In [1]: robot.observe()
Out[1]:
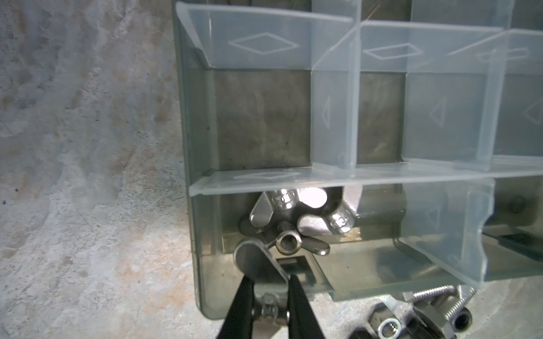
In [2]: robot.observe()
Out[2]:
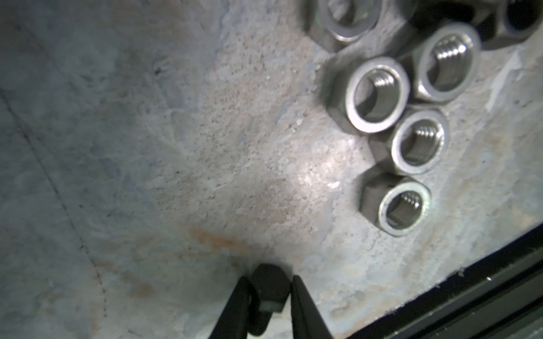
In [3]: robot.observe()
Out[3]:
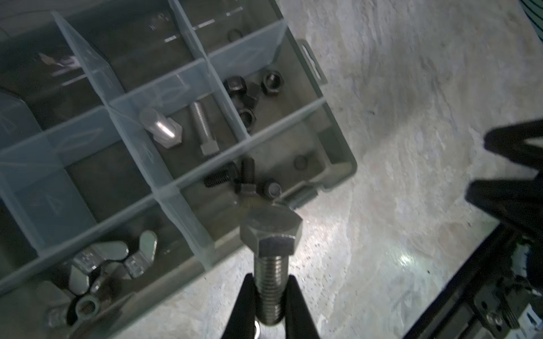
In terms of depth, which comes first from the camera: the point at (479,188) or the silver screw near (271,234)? The silver screw near (271,234).
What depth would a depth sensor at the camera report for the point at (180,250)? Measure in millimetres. About 180 millimeters.
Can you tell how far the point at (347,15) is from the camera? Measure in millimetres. About 225 millimeters.
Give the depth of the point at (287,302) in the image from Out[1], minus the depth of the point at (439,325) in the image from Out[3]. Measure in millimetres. -148 millimeters.
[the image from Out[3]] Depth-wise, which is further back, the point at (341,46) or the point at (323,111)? The point at (341,46).
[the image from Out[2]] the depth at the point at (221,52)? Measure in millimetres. About 68 millimeters.
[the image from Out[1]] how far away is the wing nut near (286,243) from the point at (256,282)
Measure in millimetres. About 42 millimeters.
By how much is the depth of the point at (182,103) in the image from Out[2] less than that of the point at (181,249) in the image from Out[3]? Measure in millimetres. 109 millimeters.
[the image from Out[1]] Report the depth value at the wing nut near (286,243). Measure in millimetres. About 130 millimeters.
